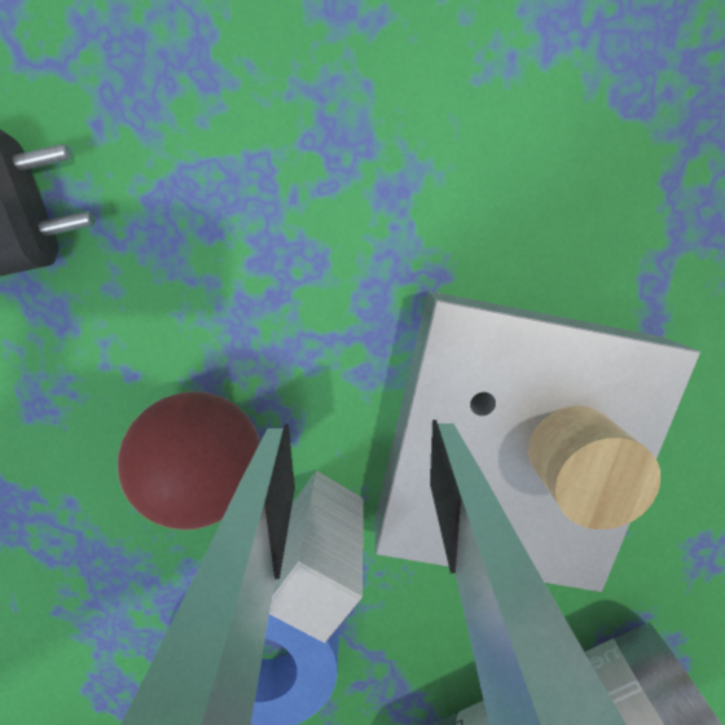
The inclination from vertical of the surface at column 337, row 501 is 0°.
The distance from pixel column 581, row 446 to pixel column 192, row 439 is 11 cm.
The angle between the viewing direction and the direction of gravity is 17°.
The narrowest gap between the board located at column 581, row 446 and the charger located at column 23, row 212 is 11 cm.
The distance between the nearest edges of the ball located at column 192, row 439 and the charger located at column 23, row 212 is 5 cm.
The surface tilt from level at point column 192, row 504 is 21°.
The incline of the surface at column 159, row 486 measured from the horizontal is 9°.
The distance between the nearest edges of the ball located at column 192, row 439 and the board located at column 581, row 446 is 4 cm.
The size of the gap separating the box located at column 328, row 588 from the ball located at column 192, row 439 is 2 cm.
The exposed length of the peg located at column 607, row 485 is 2 cm.
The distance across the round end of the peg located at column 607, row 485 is 3 cm.
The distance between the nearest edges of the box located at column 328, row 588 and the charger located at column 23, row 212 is 11 cm.
